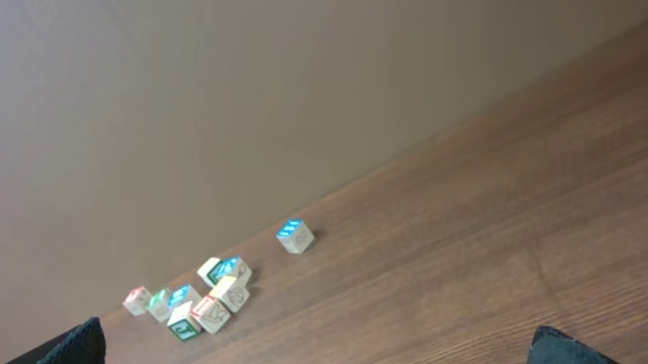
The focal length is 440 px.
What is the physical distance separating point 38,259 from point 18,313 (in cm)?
13.7

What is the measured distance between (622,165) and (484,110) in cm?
23.9

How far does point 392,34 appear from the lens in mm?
561

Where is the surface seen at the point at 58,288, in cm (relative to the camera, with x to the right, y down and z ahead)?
(-45.3, 18.3, 73.5)

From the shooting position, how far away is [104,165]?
63.7 cm

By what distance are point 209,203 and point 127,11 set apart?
0.284 m

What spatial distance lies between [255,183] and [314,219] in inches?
4.45

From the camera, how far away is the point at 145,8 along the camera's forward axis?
54.5cm

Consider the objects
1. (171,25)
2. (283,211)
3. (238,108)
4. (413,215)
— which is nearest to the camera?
(413,215)

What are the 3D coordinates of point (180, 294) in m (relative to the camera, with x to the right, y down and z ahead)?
(-0.189, 0.148, 0.572)

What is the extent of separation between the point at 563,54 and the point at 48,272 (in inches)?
33.40

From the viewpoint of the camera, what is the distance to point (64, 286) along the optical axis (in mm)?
733

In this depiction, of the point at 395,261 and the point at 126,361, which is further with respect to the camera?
the point at 126,361

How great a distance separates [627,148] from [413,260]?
0.205 metres

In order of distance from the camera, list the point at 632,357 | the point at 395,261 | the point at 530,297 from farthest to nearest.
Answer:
the point at 395,261
the point at 530,297
the point at 632,357

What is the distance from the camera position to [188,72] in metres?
0.579

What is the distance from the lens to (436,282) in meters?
0.370

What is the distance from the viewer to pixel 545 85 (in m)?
0.546

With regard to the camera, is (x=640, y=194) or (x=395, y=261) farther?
(x=395, y=261)

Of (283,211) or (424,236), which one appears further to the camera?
(283,211)

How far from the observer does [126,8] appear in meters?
0.544

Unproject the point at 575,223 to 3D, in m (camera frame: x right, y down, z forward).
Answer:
(0.193, 0.032, 0.337)

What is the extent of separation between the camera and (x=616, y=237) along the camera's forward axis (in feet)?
1.008
